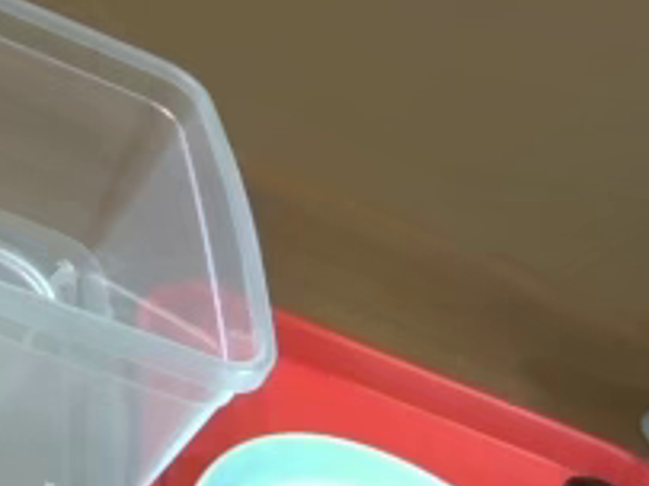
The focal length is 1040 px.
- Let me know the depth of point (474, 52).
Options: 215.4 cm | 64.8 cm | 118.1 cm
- 64.8 cm
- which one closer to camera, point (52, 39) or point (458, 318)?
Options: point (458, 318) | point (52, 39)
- point (52, 39)
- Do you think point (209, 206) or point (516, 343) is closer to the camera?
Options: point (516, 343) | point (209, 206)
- point (209, 206)
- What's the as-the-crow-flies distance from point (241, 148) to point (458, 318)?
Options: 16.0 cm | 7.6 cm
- 16.0 cm
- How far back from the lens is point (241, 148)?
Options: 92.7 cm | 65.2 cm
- 65.2 cm
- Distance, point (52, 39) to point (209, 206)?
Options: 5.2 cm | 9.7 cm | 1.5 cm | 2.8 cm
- 9.7 cm
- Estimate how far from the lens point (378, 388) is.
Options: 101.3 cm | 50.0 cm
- 50.0 cm
